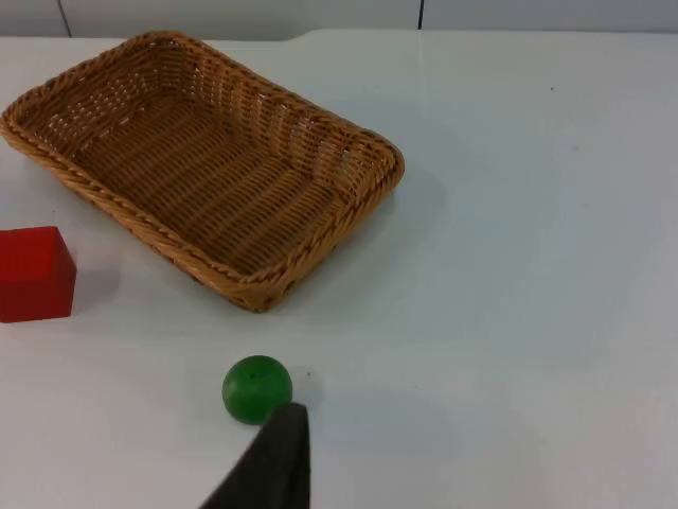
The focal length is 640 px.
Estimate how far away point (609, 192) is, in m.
0.547
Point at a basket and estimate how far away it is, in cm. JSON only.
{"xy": [318, 257], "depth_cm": 42.9}
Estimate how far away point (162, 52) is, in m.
0.595
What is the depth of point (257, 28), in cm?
72.4
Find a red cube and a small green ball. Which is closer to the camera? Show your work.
Red cube: pixel (34, 274), depth ~ 43.1 cm
Small green ball: pixel (256, 389), depth ~ 38.9 cm
Compare the depths: 38.9 < 43.1
Closer: small green ball
